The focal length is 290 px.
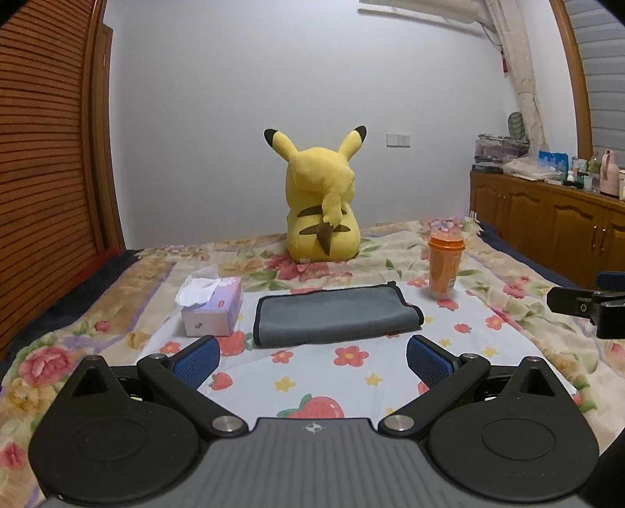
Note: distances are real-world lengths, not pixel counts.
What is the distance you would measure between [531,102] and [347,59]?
4.259 ft

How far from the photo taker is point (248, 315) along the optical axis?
23.03 inches

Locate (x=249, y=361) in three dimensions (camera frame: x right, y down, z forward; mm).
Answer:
(-108, 146, 443)

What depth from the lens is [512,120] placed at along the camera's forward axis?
165.2 cm

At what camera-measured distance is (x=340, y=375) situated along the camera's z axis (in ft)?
1.338

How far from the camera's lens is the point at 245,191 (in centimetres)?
180.8

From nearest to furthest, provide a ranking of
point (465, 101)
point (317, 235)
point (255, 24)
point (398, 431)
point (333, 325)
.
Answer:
point (398, 431) → point (333, 325) → point (317, 235) → point (255, 24) → point (465, 101)

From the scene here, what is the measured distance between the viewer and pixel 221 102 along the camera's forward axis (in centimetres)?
157.4

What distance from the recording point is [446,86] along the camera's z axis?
164.4 centimetres

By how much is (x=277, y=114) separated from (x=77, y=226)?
4.533 ft

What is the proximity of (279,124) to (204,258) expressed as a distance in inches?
44.53

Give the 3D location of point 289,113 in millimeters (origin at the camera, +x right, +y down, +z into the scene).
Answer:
(-173, -996, 1661)

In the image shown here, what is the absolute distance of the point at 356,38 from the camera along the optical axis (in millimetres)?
1492

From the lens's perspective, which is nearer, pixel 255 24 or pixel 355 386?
pixel 355 386

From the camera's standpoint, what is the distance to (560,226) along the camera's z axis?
1095mm

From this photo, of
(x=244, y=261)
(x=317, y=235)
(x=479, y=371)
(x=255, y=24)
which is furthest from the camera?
(x=255, y=24)

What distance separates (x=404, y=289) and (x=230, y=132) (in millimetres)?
1550

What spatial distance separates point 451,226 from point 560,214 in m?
0.679

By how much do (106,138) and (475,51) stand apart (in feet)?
9.176

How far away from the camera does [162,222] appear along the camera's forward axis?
180.9 centimetres

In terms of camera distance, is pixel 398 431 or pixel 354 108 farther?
pixel 354 108

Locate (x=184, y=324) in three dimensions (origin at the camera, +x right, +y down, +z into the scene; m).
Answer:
(-0.268, 0.111, 0.543)
